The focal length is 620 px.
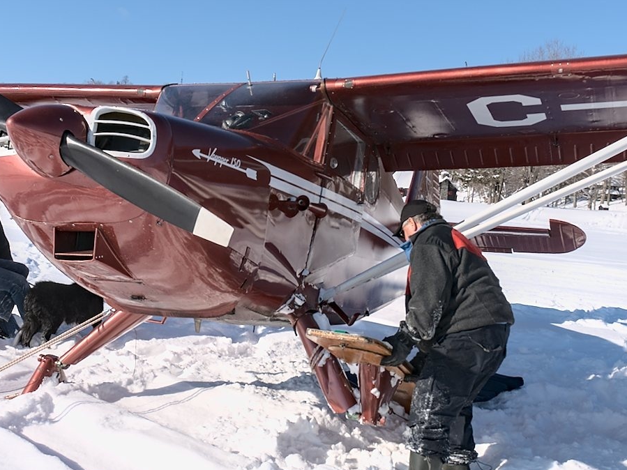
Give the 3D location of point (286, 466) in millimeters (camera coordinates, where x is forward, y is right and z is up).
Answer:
(3335, -146, -1255)

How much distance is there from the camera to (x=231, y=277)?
351 centimetres

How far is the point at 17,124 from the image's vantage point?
8.49 feet

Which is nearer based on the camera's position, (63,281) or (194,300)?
(194,300)

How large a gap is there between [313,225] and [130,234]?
55.7 inches

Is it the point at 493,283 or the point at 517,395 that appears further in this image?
the point at 517,395

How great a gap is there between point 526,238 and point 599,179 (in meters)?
4.29

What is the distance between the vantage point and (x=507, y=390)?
4.90 metres

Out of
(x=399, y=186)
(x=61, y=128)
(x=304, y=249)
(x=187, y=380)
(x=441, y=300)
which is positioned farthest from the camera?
(x=399, y=186)

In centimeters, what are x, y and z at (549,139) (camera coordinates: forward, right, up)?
(560, 216, 88)

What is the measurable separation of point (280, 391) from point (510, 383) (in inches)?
73.9

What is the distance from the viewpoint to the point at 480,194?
5256 cm

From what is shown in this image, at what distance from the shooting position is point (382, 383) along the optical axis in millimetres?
3961

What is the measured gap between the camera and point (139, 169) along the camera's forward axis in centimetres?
281

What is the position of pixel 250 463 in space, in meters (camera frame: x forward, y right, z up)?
(3.30, -0.34, -1.22)

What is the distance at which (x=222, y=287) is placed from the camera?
3.51m

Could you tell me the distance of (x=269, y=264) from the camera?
376 centimetres

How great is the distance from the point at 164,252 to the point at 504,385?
10.2 ft

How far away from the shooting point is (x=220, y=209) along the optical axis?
10.7 ft

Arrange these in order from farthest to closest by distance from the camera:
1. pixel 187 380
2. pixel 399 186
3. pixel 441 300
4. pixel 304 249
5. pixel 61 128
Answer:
1. pixel 399 186
2. pixel 187 380
3. pixel 304 249
4. pixel 441 300
5. pixel 61 128

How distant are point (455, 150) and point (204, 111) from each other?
9.13 feet

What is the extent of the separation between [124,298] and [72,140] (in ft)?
4.06
